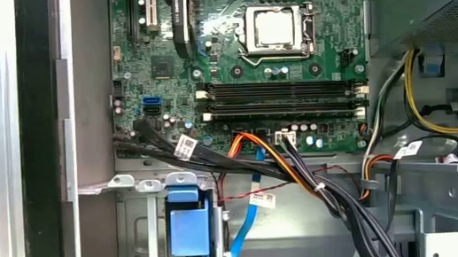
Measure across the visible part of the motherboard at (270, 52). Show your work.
Real size: about 24.1 cm
Endpoints: (112, 52), (365, 52)
Apparent size = 365 - 112 = 253 px
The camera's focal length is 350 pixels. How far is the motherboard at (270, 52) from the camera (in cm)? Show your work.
Depth = focal length * real size / apparent size = 350 * 24.1 / 253 = 33.3 cm
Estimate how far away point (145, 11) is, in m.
0.329
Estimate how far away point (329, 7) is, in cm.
33.5
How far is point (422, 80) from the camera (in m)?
0.347
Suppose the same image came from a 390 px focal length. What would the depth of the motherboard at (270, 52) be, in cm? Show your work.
Depth = focal length * real size / apparent size = 390 * 24.1 / 253 = 37.2 cm
